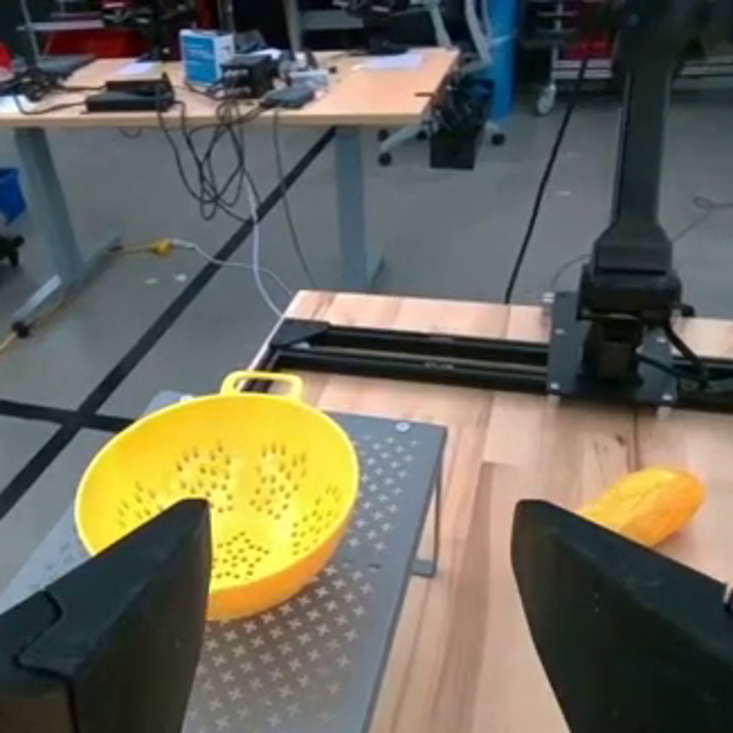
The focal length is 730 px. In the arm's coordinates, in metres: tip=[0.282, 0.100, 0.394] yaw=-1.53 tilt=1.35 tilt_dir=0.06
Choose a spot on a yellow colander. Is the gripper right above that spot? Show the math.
Yellow colander: pixel (246, 450)
Going straight down, the gripper lands: below the image
Error right in the image ≈ -0.062 m
Error up in the image ≈ 0.287 m
Image right, in the arm's axes = (cos(yaw), sin(yaw)) = (cos(-1.53), sin(-1.53)) = (0.041, -0.999)
Image up, in the arm's axes = (-sin(yaw), cos(yaw)) = (0.999, 0.041)
Move = error right * image right + error up * image up = -0.062 * (0.041, -0.999) + 0.287 * (0.999, 0.041) = (0.284, 0.074) m
New position = tip + move = (0.282, 0.100) + (0.284, 0.074) = (0.566, 0.174) m
Distance to move = sqrt(0.284^2 + 0.074^2) = 0.293 m
Lined up (within 0.02 m)? 0.293 >= 0.02, so no
